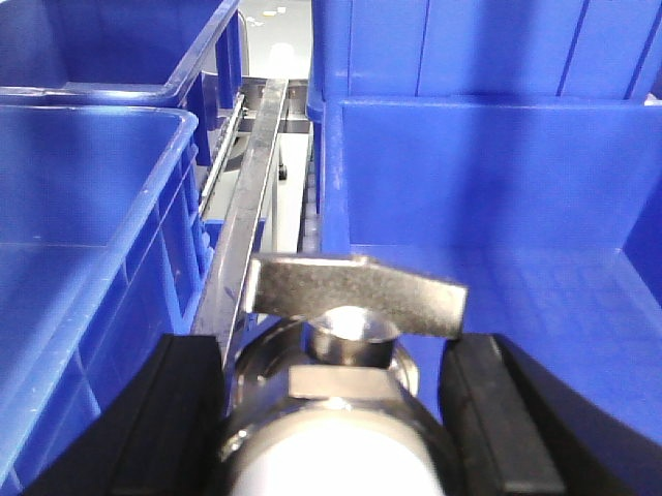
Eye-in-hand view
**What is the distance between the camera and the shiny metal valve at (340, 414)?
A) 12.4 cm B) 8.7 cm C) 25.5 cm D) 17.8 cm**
B) 8.7 cm

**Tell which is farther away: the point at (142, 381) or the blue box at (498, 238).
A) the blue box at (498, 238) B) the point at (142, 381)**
A) the blue box at (498, 238)

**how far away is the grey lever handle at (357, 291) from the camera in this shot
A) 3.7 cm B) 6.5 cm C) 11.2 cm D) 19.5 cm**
C) 11.2 cm

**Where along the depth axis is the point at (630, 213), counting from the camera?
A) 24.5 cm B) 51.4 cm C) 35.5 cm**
B) 51.4 cm

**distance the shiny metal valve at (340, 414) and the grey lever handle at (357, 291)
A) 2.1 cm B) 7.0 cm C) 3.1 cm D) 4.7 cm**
C) 3.1 cm

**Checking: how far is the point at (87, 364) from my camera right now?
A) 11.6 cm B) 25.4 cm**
B) 25.4 cm

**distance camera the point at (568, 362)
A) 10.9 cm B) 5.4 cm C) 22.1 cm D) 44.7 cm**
D) 44.7 cm

